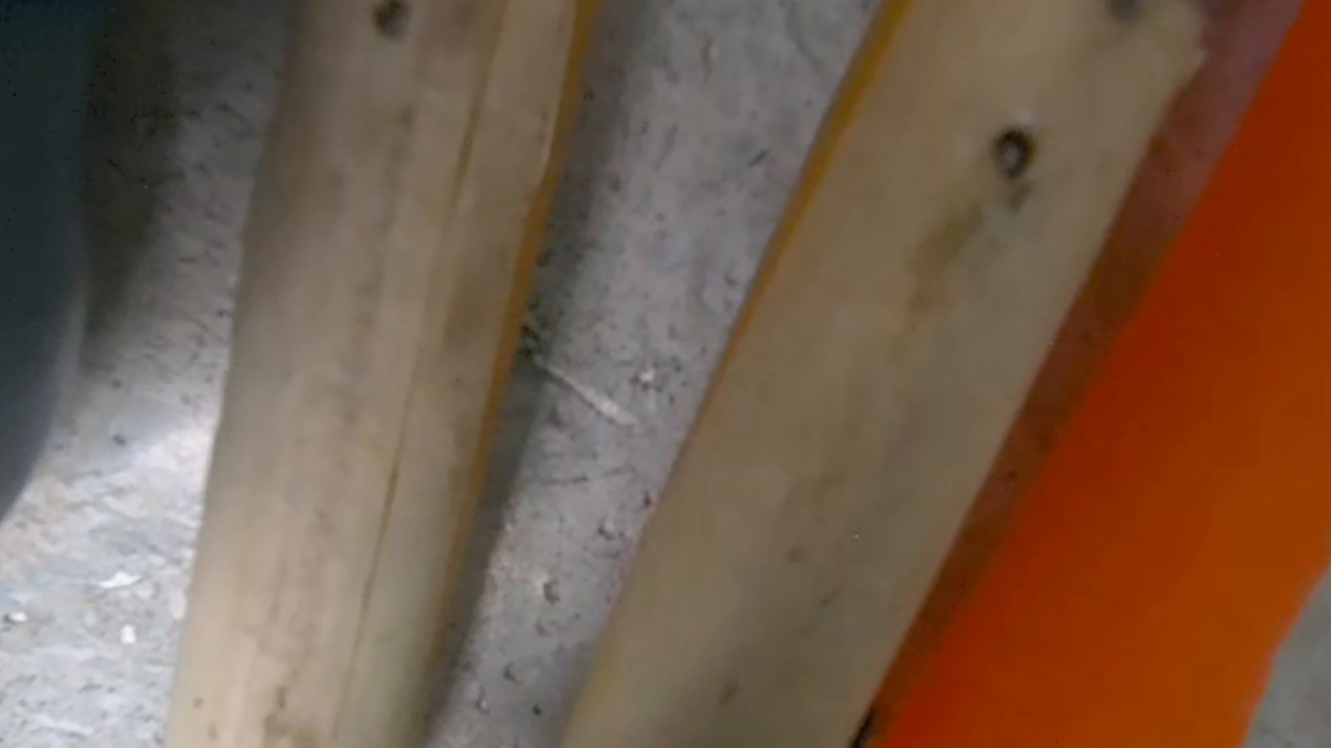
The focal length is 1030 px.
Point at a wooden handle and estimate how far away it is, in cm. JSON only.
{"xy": [379, 366], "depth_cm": 7.5}
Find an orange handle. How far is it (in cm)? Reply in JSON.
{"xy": [1284, 335], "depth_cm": 7.2}
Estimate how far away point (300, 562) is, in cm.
8.1
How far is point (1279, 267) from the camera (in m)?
0.072
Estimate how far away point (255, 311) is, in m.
0.078
